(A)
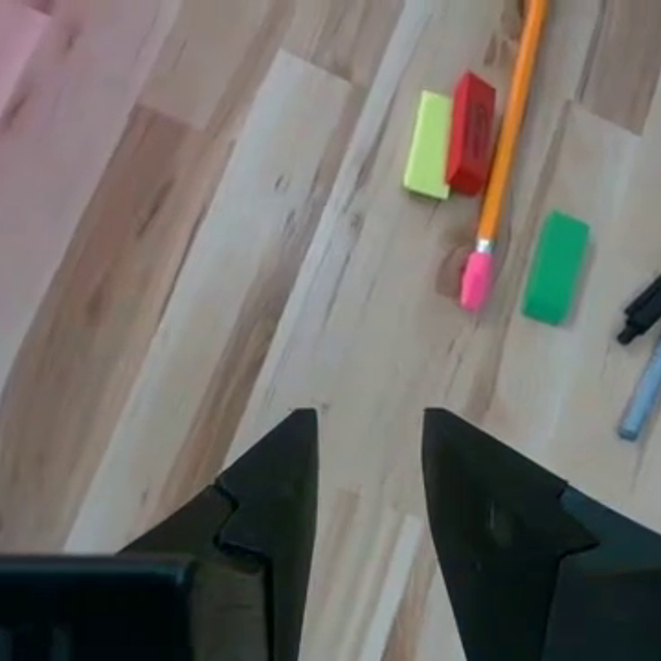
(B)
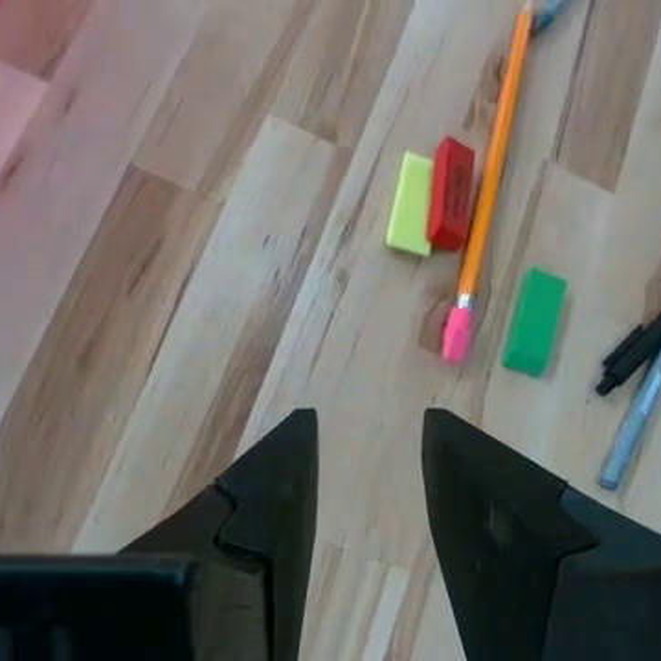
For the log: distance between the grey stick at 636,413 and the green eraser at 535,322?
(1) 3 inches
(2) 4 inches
(1) 3 inches
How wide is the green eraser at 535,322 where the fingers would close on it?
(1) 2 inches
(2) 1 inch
(2) 1 inch
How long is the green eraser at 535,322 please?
2 inches
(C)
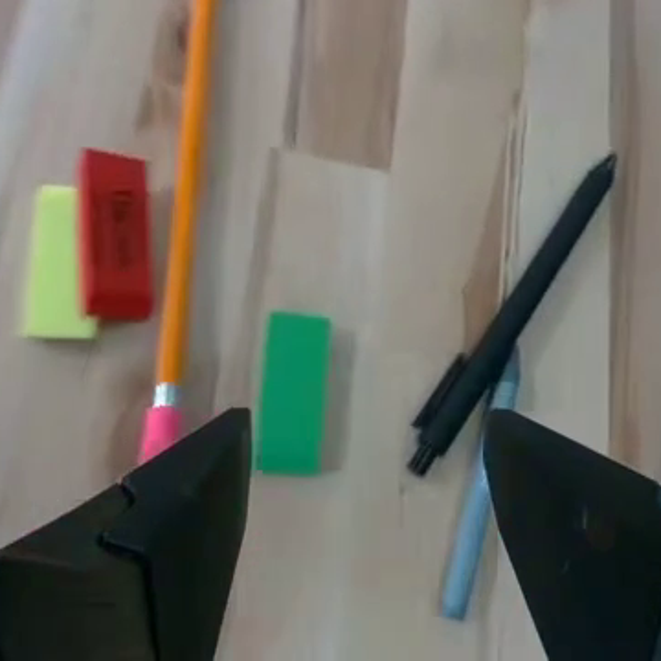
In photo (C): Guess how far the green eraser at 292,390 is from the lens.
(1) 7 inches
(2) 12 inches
(1) 7 inches
